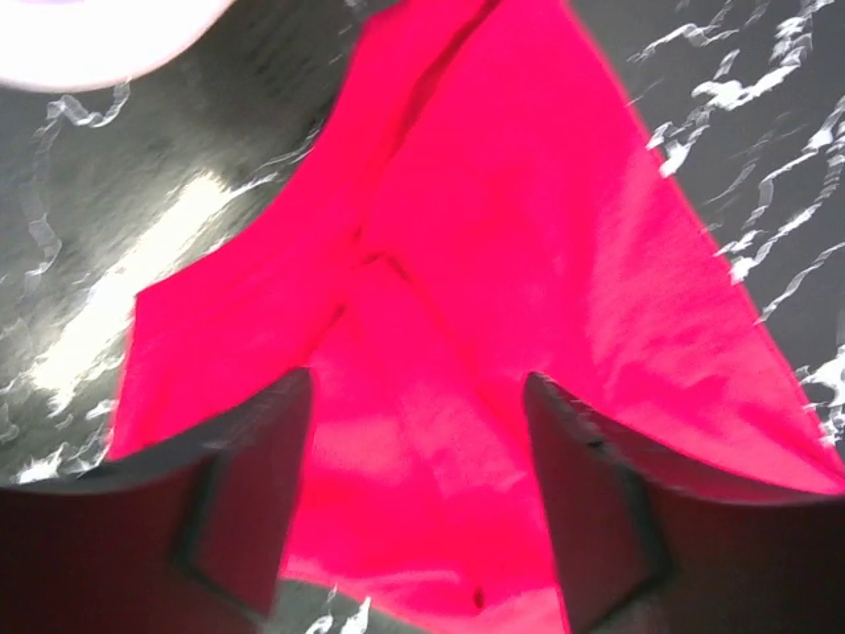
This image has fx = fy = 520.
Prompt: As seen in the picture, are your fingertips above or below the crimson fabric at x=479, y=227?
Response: below

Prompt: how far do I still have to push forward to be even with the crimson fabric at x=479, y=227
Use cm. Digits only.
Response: 9.0

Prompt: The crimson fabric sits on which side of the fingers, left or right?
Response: right

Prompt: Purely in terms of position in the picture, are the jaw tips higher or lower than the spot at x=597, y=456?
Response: higher

